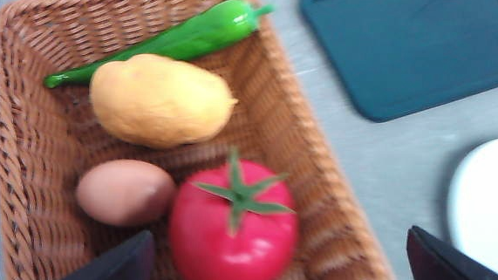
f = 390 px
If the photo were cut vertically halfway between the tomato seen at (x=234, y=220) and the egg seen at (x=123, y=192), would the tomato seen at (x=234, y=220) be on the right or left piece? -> right
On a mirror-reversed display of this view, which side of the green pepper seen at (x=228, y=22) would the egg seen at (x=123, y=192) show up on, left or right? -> right
